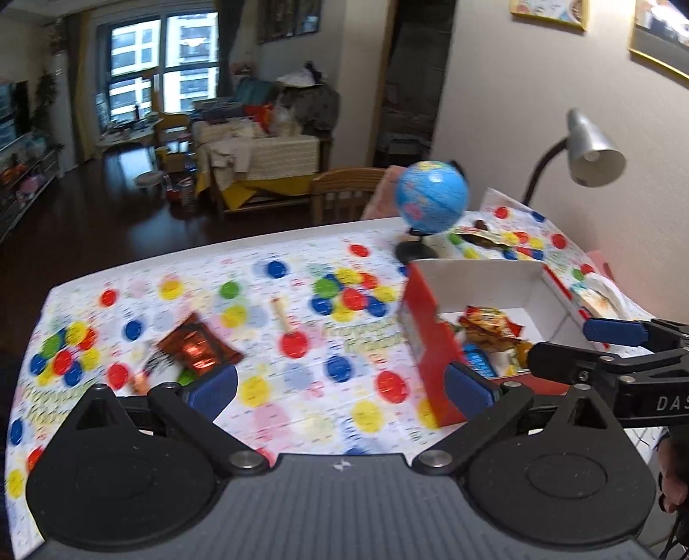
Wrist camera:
[request] What's the range from the camera to the red-and-white box? Round it.
[reply] Close to 0.50m.
[request] Estimate depth: the globe. Round it.
[reply] Somewhere near 0.52m.
[request] Would the globe go between two walls 0.2m apart? Return a boolean.
[reply] true
